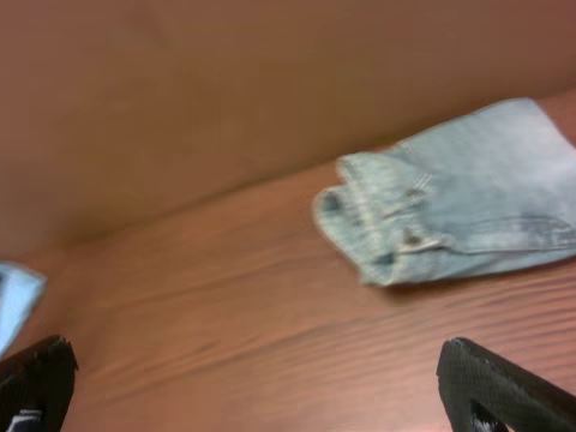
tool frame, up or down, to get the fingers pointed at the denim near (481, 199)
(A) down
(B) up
A
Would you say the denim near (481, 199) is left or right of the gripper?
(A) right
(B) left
A
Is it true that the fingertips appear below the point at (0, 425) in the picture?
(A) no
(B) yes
A
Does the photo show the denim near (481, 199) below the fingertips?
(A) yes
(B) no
B
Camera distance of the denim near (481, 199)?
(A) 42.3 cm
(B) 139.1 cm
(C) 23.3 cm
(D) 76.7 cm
A
